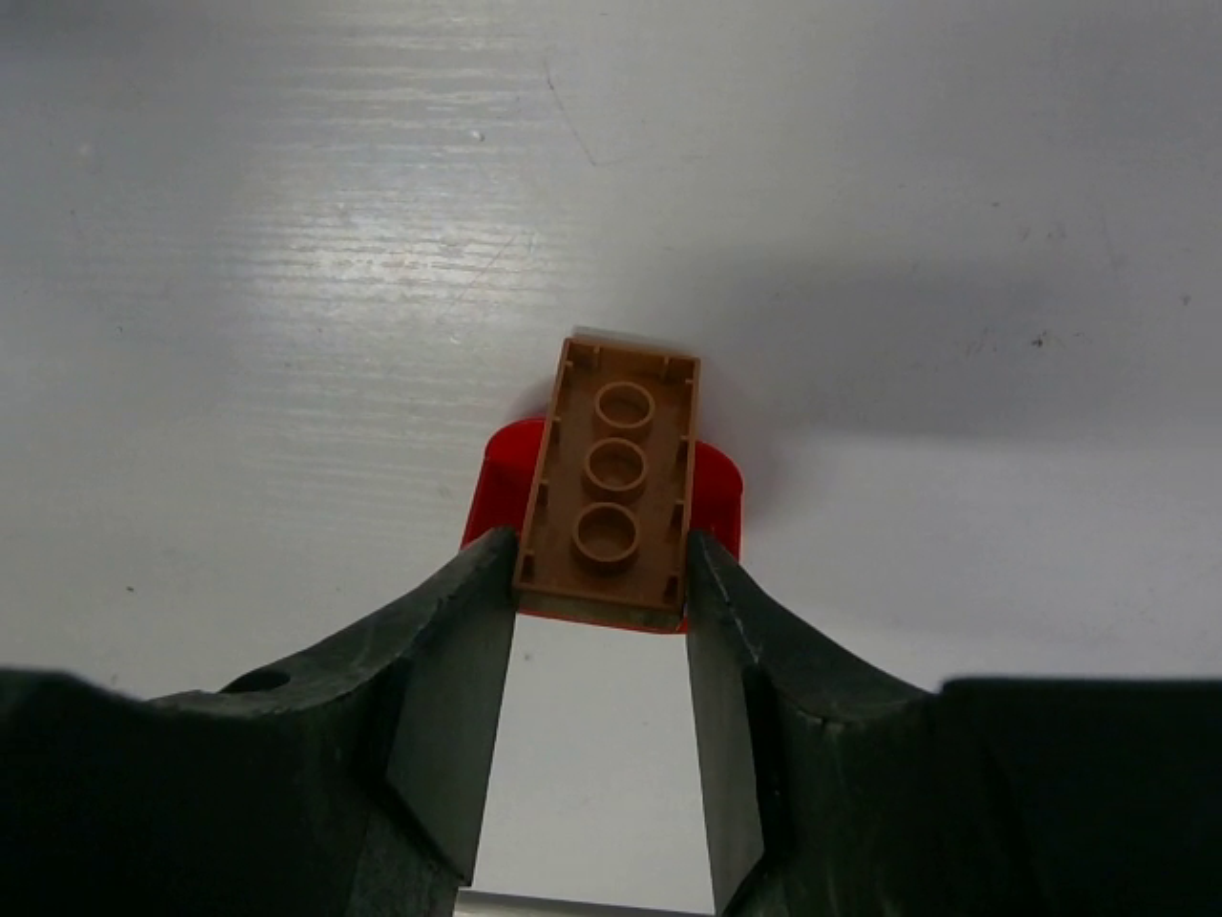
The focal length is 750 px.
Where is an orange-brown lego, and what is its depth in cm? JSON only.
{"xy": [608, 514], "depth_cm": 14.7}
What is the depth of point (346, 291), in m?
0.172
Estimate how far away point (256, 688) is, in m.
0.071
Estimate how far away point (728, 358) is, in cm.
17.4
